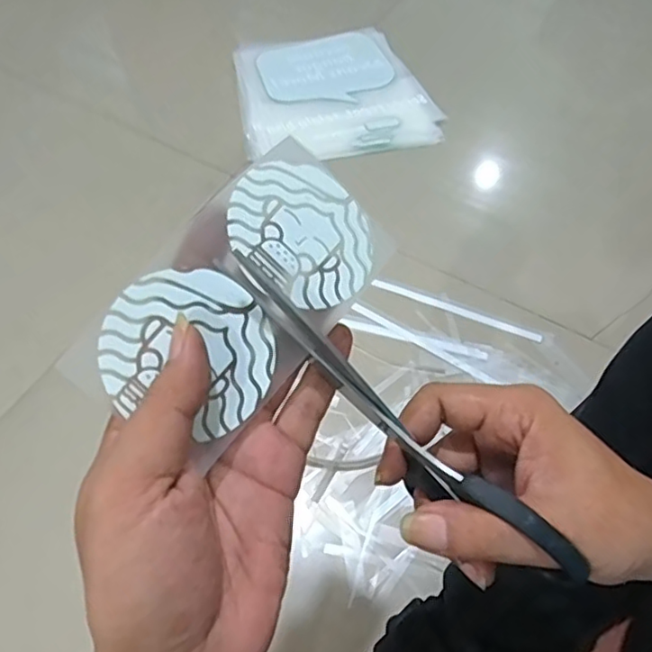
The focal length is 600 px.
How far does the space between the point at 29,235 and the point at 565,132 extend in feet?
2.301

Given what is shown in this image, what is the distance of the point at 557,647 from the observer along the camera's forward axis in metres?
0.475

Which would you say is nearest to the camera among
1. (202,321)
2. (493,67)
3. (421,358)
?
(202,321)

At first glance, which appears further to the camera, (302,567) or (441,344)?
(441,344)

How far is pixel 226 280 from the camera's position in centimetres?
24.5

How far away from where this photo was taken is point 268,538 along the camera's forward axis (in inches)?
9.54

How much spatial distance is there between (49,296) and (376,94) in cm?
54.9

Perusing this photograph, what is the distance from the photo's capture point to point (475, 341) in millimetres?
707

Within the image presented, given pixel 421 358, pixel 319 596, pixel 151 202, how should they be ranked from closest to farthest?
1. pixel 319 596
2. pixel 421 358
3. pixel 151 202

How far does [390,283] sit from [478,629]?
403 mm

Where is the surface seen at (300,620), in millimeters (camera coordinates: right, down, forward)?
(-24, 272, 554)

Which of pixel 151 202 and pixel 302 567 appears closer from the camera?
pixel 302 567

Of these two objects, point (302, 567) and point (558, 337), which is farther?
point (558, 337)

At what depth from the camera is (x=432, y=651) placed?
0.456m

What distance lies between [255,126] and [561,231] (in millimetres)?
455

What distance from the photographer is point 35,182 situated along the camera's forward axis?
794mm

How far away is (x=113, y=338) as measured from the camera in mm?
226

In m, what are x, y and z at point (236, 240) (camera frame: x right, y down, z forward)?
(-0.037, -0.035, 0.246)

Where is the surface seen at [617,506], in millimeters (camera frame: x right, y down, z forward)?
(127, 78, 260)

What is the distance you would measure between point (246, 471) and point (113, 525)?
0.063 meters

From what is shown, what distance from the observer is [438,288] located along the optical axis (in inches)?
29.09

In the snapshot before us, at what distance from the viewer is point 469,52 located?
1.156 metres

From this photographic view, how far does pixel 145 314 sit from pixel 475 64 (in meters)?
1.118
